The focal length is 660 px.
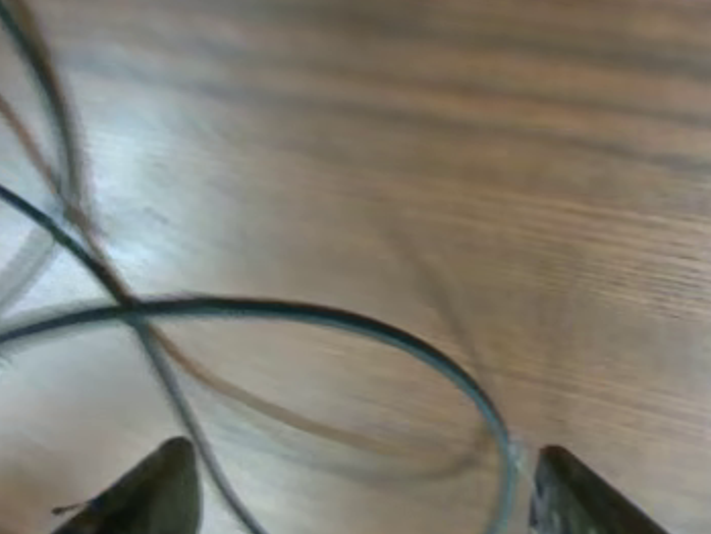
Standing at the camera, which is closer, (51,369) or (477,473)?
(477,473)

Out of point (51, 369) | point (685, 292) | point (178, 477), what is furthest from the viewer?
point (51, 369)

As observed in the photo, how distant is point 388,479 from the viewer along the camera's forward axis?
22.9 centimetres

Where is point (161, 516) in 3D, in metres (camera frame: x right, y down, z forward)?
(-0.023, 0.029, 0.080)

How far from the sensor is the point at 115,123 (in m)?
0.19

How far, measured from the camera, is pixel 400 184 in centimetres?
16.3

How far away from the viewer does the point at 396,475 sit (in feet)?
0.74

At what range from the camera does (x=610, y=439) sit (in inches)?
7.13

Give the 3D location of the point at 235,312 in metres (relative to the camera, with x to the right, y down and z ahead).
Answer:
(-0.038, 0.014, 0.214)

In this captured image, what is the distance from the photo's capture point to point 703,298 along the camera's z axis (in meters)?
0.15

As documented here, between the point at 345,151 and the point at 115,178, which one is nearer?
the point at 345,151

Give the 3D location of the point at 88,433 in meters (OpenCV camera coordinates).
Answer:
(-0.116, 0.072, 0.294)

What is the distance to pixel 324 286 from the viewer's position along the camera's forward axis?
192mm

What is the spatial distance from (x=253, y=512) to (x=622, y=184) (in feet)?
0.67

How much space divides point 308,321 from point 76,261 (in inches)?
3.53

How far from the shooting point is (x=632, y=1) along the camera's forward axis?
0.397 ft

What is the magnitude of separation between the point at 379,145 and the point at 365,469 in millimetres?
122

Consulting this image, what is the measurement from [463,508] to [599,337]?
0.09m

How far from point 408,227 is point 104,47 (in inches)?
3.74

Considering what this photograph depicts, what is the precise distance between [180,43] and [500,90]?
0.08 m

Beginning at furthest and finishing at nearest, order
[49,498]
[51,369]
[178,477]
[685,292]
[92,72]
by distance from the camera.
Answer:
[49,498]
[51,369]
[92,72]
[685,292]
[178,477]

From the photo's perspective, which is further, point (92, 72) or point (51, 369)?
point (51, 369)

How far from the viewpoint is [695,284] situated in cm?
14.7
